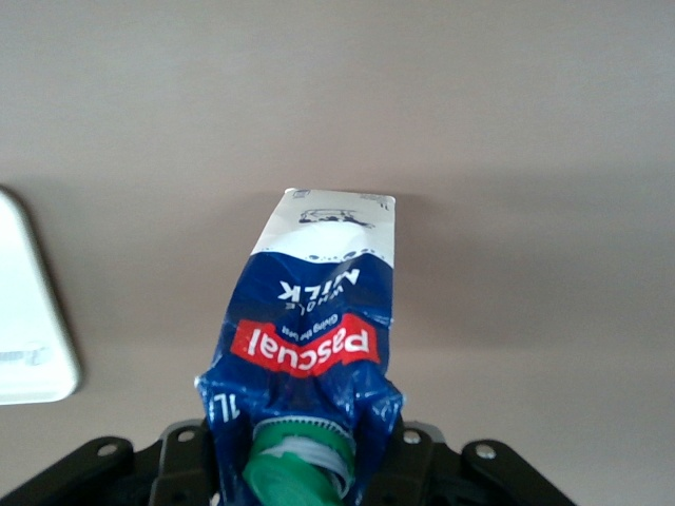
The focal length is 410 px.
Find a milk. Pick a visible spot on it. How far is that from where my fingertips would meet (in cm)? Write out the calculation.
Where the fingertips would meet: at (313, 403), depth: about 16.4 cm
Milk: at (316, 315), depth: about 14.2 cm
Forward = object depth - fingertip depth = 14.2 - 16.4 = -2.2 cm
Right of the fingertips: about 0.3 cm
Down from the fingertips: about -3.9 cm
Distance = sqrt(forward^2 + right^2 + down^2) = sqrt((-2.2)^2 + 0.3^2 + (-3.9)^2) = 4.5 cm
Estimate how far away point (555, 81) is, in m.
0.299
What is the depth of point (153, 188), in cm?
34.1
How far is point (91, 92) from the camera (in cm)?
31.9
